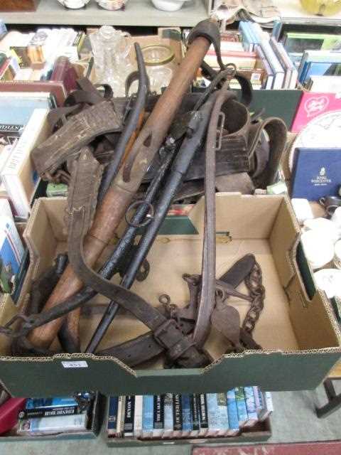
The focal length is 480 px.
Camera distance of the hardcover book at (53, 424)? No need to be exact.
roughly 120 centimetres
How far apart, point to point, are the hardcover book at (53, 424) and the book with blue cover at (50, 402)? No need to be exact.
roughly 5 centimetres
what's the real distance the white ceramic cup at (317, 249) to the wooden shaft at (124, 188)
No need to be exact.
roughly 58 centimetres
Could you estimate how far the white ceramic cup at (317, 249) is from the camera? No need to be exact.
roughly 128 centimetres
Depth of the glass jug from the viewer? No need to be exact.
roughly 150 centimetres
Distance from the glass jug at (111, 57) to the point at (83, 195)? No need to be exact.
roughly 70 centimetres
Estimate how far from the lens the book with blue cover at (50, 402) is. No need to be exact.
roughly 122 centimetres
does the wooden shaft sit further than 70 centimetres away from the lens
yes
